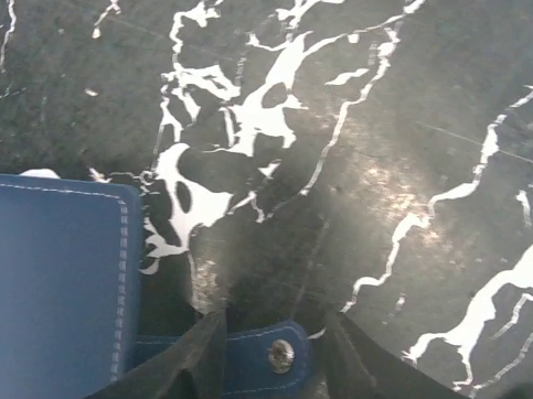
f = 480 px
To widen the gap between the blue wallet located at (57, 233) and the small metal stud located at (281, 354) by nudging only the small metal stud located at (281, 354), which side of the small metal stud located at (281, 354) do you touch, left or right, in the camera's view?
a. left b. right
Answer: a
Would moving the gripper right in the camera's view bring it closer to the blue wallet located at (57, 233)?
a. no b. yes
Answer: a
